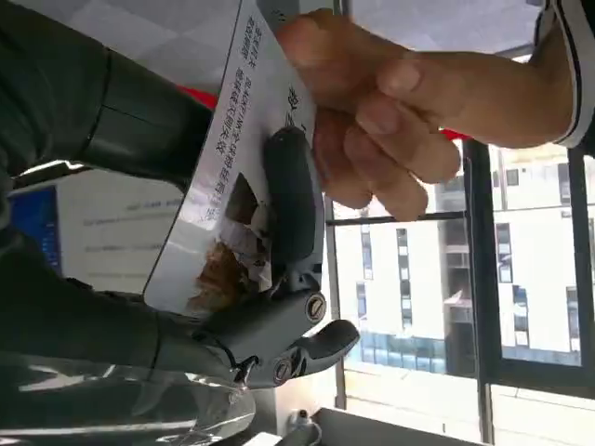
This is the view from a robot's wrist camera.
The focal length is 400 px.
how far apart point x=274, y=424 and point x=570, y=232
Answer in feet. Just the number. 7.6
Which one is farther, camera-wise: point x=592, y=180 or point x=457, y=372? point x=457, y=372
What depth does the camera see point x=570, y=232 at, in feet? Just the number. 8.7
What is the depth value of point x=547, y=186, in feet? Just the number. 9.0
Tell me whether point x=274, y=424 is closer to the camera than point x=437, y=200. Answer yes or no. yes
